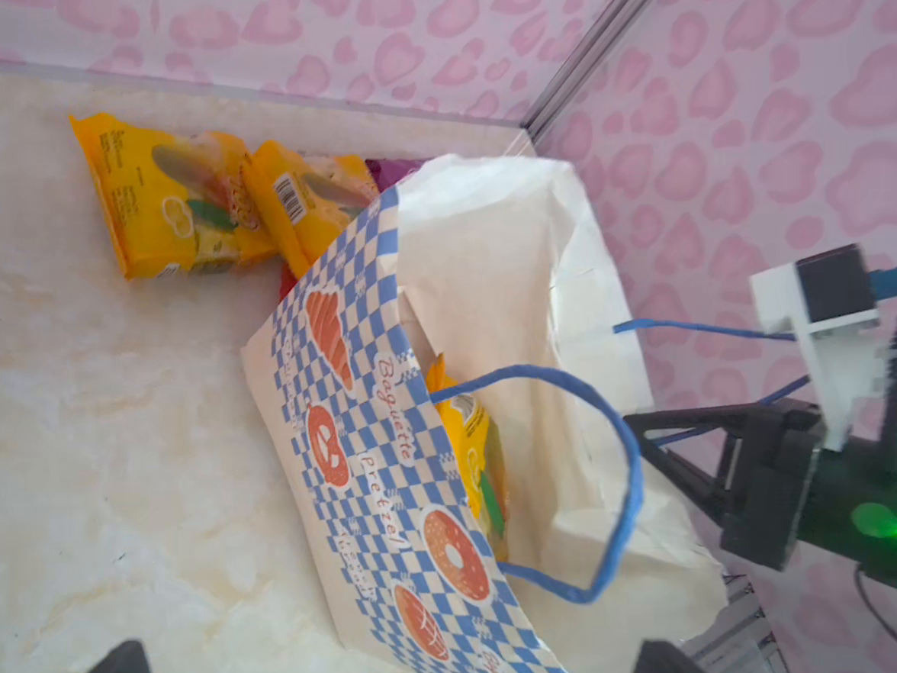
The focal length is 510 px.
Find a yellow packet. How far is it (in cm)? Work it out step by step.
Position in the image: (182, 217)
Opposite edges: (104, 207), (242, 167)
Span in the image = sqrt((242 - 104)**2 + (207 - 167)**2) = 144 px
Physical span ~ 14.3 cm
Distance from the camera = focal length * physical span / span in the image = 510 * 14.3 / 144 = 50.6 cm
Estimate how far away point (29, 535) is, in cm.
39.7
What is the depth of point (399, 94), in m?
0.753
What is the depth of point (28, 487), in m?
0.407
